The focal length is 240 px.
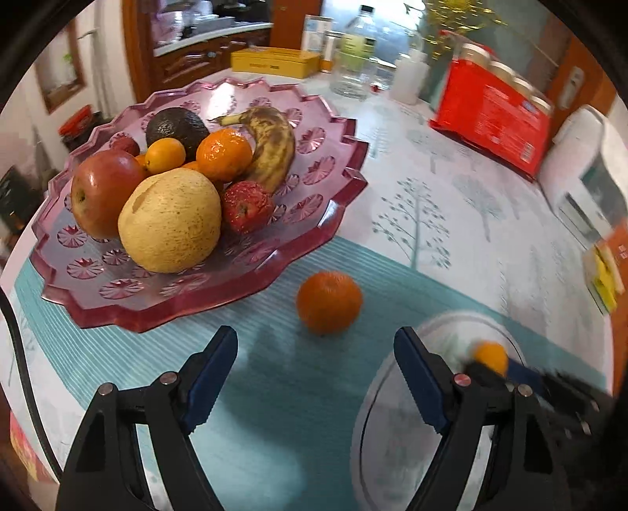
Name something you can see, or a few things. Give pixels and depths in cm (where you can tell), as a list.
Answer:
- wrinkled small red fruit [247, 206]: 13.6 cm
- small orange citrus [165, 155]: 14.8 cm
- pink glass fruit dish [326, 204]
- loose tangerine [329, 303]: 13.4 cm

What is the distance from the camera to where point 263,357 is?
0.472 ft

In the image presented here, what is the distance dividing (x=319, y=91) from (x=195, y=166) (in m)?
0.32

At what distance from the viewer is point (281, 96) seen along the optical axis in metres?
0.20

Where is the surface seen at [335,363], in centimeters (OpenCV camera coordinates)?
(1.5, 6.3, 14.8)

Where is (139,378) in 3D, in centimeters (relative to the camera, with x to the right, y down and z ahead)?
(-11.8, 7.6, 12.0)

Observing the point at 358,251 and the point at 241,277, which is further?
the point at 358,251

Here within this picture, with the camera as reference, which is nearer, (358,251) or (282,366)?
(282,366)

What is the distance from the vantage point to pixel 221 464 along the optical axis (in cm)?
10.5

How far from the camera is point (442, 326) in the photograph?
0.17 m

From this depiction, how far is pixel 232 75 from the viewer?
0.37m

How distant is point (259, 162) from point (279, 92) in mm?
112

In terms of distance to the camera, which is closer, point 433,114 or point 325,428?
point 325,428

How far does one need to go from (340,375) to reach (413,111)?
483 millimetres

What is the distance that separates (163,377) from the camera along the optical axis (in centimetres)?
7.0

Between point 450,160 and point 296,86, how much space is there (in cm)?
25.1

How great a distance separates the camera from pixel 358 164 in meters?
0.14

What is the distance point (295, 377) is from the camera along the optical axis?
0.14 m
